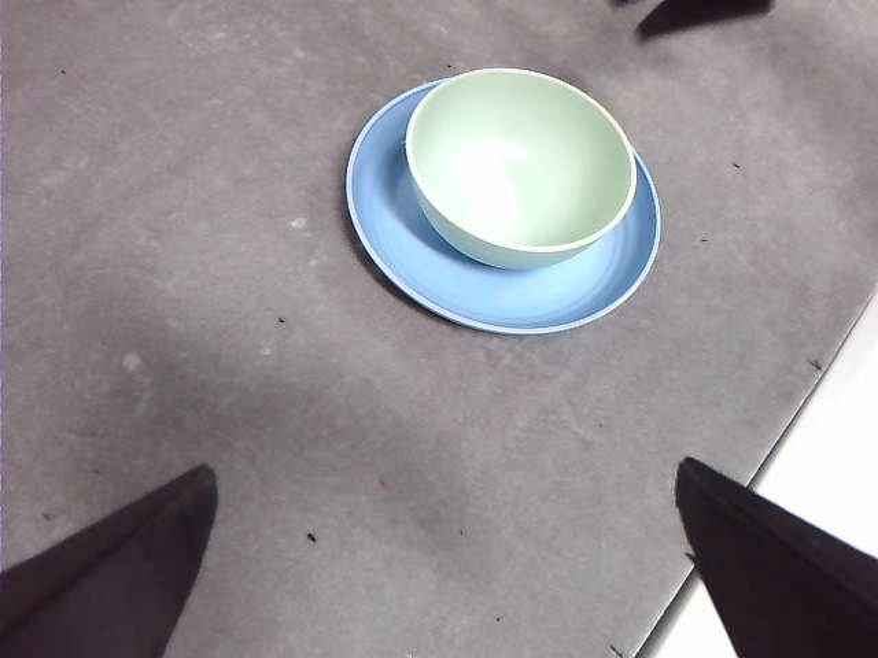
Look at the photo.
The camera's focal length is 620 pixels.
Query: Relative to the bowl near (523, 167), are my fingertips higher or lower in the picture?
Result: lower
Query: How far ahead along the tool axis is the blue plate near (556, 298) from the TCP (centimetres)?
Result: 26.3 centimeters
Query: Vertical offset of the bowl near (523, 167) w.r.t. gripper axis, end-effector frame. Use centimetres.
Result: up by 2.6 centimeters
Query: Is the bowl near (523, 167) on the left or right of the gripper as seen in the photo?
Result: right
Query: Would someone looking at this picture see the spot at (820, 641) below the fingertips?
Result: yes
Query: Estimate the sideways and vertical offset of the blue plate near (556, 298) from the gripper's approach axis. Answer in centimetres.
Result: right by 6.5 centimeters, down by 4.6 centimeters
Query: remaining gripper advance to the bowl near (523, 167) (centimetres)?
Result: 32.9 centimeters
